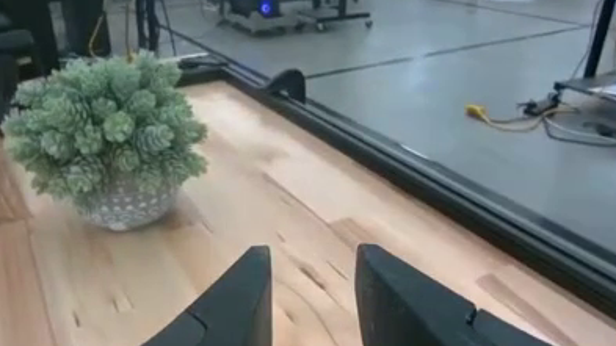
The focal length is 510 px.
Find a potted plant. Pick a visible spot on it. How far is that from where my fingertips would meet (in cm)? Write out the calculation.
Where the fingertips would meet: at (313, 262), depth ≈ 10.9 cm
Potted plant: at (104, 132), depth ≈ 35.3 cm
Ahead = object depth - fingertip depth = 35.3 - 10.9 = 24.4 cm
Right of the fingertips ≈ -12.2 cm
Down from the fingertips ≈ -4.9 cm
Straight-line distance = sqrt(ahead^2 + right^2 + down^2) = sqrt(24.4^2 + (-12.2)^2 + (-4.9)^2) = 27.7 cm
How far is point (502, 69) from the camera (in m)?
3.627
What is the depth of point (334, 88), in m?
3.329
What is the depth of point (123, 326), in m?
0.333
